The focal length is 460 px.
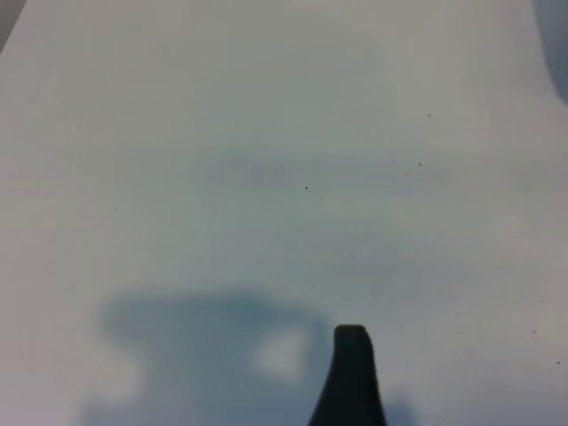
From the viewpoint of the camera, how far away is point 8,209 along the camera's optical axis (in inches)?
13.43

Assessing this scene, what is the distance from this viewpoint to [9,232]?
0.332 meters

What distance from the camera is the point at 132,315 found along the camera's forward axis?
0.985ft

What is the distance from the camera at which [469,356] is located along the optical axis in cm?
28.2

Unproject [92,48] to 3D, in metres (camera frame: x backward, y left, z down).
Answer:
(-0.424, 0.181, -0.140)

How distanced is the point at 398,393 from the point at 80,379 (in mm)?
191

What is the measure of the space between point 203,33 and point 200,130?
11.7 centimetres

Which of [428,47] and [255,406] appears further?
[428,47]

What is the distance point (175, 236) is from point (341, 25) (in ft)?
0.835

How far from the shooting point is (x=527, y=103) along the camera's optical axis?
1.257 feet

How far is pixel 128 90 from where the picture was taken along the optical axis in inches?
15.72

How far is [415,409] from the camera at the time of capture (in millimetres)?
267

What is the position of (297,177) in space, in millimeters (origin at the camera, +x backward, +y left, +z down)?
(-350, -6, -18)

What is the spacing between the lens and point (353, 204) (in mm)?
336

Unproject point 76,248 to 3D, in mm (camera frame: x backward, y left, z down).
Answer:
(-325, 150, 34)

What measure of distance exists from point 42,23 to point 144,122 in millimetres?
164

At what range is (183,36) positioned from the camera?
16.96 inches

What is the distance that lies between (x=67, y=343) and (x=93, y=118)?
0.607 feet

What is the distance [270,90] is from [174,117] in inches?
3.30

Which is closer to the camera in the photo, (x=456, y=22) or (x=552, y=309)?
(x=552, y=309)

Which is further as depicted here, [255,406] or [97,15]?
[97,15]
